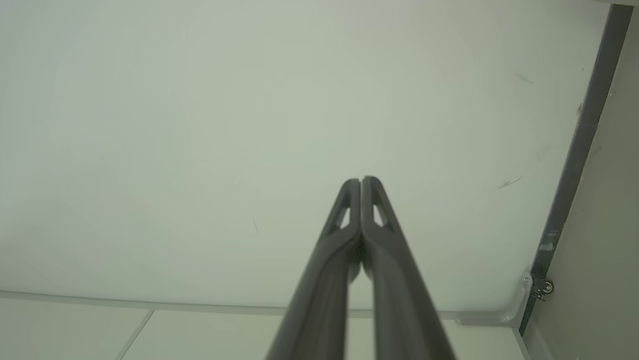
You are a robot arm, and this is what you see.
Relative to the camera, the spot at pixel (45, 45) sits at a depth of 30 inches.
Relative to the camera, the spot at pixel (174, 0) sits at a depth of 27 inches.
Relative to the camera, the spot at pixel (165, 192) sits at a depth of 37 inches.
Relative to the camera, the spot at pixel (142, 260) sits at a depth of 42 inches.
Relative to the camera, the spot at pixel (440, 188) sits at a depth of 33 inches.
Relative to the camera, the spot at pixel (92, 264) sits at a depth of 44 inches.
